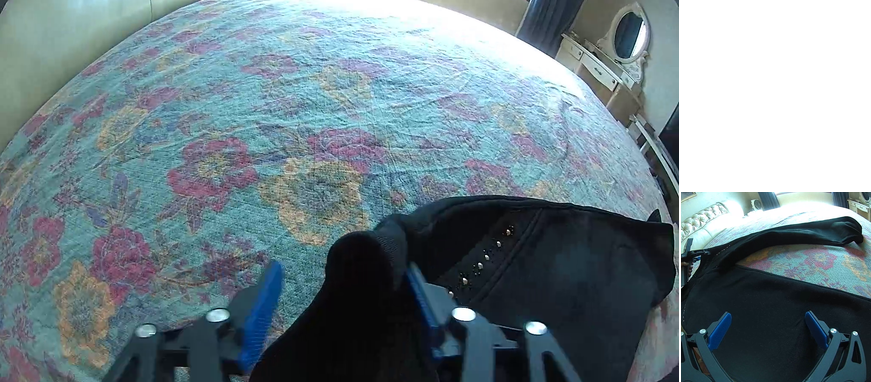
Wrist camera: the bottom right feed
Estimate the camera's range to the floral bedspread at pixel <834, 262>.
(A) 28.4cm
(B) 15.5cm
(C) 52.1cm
(B) 15.5cm
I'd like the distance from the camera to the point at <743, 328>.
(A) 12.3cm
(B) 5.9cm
(A) 12.3cm
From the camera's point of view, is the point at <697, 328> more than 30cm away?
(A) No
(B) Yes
(A) No
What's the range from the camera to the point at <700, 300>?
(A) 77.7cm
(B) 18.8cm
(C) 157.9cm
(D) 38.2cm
(B) 18.8cm
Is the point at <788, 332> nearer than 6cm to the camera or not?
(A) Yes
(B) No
(B) No
